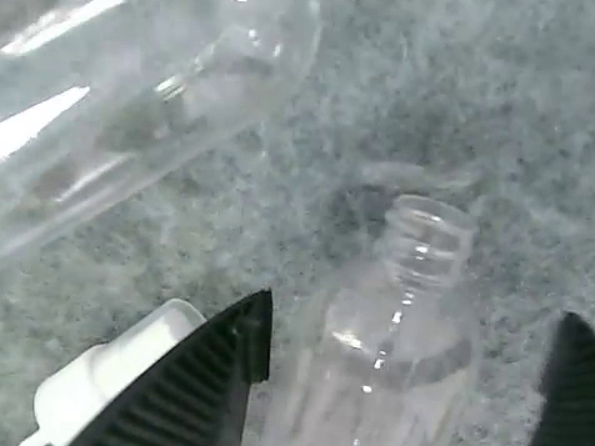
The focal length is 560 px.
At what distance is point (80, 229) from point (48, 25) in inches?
1.86

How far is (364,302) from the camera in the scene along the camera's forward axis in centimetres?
14.5

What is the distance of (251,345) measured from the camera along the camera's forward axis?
0.385 ft

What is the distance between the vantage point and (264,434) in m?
0.159

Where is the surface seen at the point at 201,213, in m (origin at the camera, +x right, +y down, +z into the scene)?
(-0.023, -0.002, 0.140)

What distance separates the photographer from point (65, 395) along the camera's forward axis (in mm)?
142

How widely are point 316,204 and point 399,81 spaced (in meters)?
0.035

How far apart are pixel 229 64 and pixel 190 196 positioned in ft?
0.108

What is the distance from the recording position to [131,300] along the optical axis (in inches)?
5.88

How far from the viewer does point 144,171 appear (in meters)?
0.136

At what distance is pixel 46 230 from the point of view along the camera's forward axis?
14.3 centimetres

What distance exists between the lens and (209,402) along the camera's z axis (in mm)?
99

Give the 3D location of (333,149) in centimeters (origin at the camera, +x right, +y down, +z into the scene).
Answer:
(0.8, -1.7, 13.2)

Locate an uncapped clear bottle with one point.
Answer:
(389, 352)

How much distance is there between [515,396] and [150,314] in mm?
103
